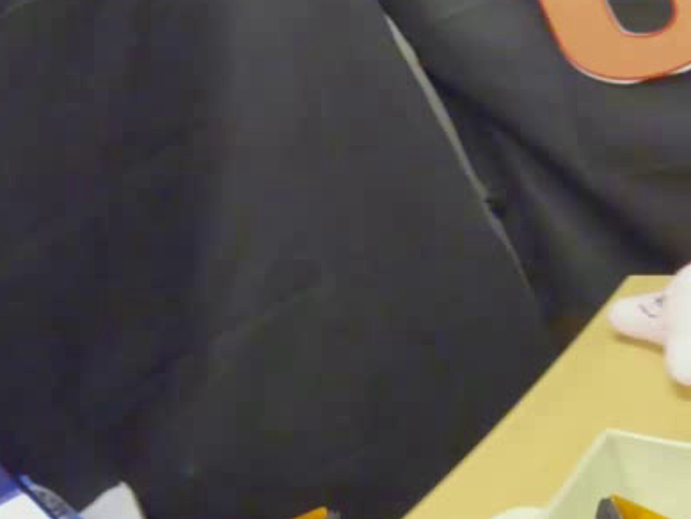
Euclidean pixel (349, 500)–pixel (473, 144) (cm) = 85.0
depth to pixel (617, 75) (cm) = 82.7
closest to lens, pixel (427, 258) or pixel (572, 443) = pixel (572, 443)
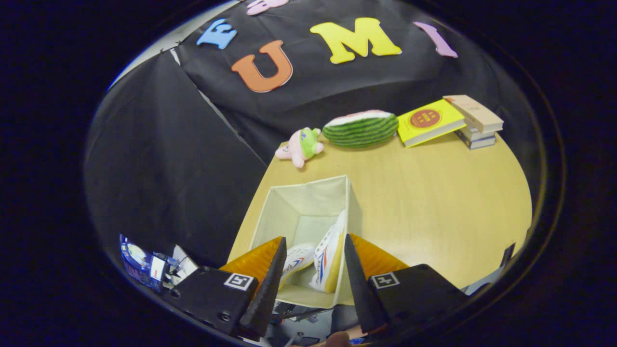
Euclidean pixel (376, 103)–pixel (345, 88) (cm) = 11.0
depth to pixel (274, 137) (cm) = 58.6
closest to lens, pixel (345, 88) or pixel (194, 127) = pixel (345, 88)
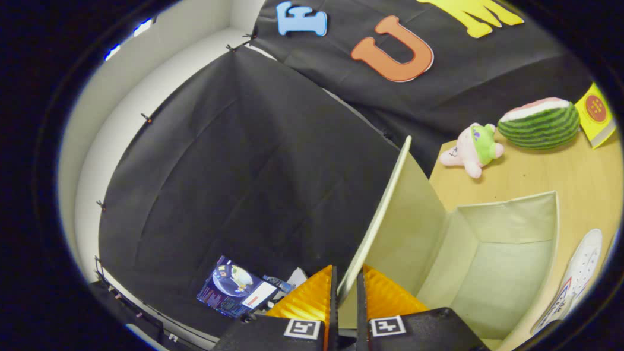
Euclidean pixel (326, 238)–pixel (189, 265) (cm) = 78.8
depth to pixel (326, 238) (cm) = 95.7
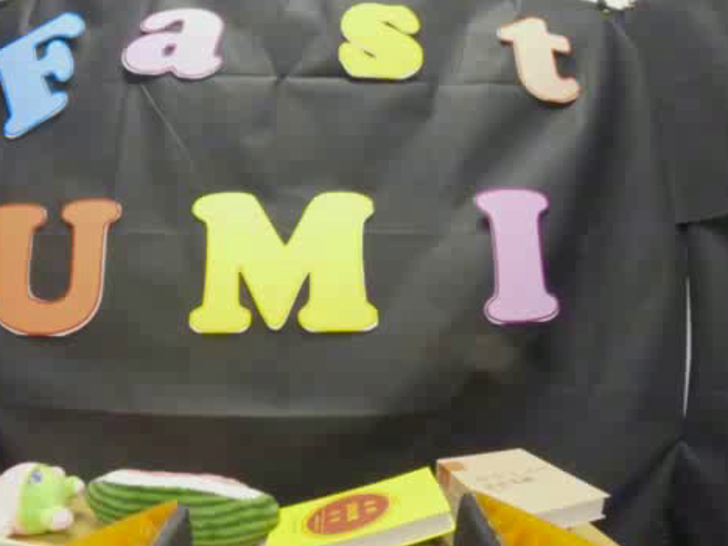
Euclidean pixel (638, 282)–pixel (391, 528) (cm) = 82.3
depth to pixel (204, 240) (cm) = 98.0
